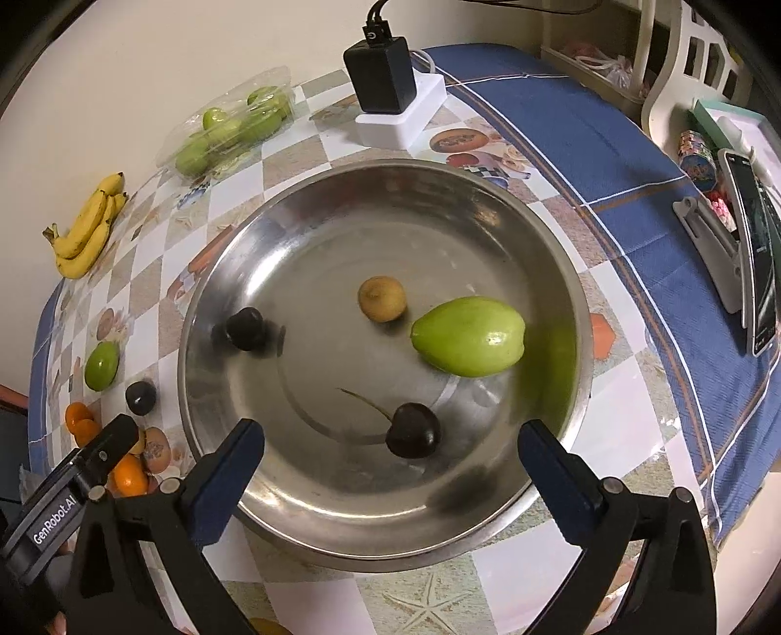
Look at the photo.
In reality, the dark fruit at 413,435 is 23 mm wide.
The overall length of the green mango at 473,336 works out to 52 mm.
Out of the green mango at 473,336 and the small yellow fruit at 380,296, the one further from the camera is the small yellow fruit.
For the small yellow fruit at 380,296, the width is 24 mm.
